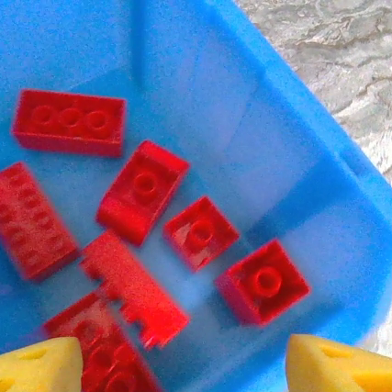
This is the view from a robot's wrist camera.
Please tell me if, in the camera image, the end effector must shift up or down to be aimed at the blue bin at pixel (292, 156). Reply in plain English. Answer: Shift up.
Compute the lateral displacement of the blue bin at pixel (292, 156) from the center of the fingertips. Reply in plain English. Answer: Maybe 4 cm to the right.
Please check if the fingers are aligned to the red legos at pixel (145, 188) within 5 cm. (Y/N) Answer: Y
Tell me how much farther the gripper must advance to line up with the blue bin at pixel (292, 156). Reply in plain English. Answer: About 8 cm, forward only.
